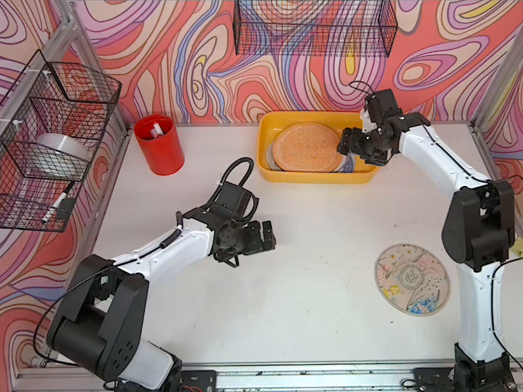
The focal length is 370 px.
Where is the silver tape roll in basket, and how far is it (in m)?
(55, 155), 0.709 m
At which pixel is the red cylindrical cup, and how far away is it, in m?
(159, 137), 1.020 m
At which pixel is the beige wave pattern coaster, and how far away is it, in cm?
(410, 278), 89.8 cm
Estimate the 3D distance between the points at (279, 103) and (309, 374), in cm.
76.8
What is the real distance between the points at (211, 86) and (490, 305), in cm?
91.8
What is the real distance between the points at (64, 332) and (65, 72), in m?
0.725
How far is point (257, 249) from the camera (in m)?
0.795
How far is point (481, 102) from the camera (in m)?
1.211
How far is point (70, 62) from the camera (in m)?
0.829
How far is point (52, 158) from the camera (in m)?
0.717
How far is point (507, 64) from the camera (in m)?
1.079
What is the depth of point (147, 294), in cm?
46.6
